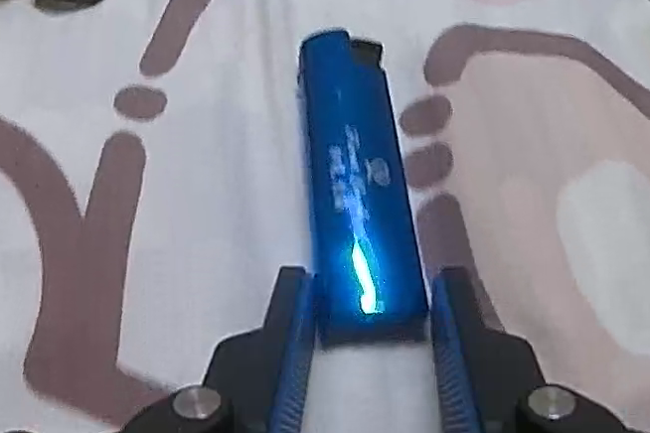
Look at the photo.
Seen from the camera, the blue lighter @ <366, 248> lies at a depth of 11.8 cm.
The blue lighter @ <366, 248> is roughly 2.1 cm across.
